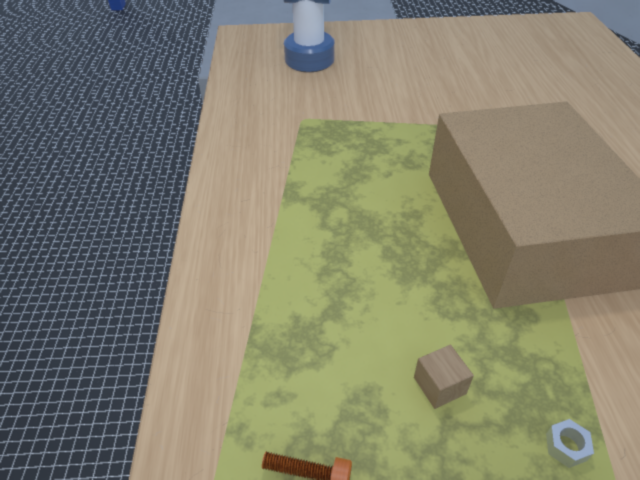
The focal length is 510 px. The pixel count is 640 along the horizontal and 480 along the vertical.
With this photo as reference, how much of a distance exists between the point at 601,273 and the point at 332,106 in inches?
15.60

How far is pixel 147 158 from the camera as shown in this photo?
2.047 metres

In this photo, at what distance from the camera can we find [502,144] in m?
0.487

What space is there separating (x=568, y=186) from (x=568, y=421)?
0.639 ft

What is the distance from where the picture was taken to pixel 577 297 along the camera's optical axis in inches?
18.01

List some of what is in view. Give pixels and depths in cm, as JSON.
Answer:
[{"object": "block", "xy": [443, 376], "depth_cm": 37.3}, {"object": "bolt", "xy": [307, 467], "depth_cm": 34.3}]

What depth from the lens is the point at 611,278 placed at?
44.4 cm

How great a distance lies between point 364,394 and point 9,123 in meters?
2.389

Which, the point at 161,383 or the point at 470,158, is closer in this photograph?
the point at 161,383

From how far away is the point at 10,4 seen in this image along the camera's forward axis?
318.8 centimetres

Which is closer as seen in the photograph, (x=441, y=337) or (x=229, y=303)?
(x=441, y=337)

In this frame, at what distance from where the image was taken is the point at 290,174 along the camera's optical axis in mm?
588

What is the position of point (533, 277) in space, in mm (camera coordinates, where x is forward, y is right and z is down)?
(426, 177, 31)

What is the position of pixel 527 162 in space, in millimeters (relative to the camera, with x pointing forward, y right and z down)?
(467, 188, -70)

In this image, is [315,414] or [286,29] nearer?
[315,414]

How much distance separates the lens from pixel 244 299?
463 mm

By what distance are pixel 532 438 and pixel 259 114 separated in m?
0.495

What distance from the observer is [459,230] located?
50.9cm
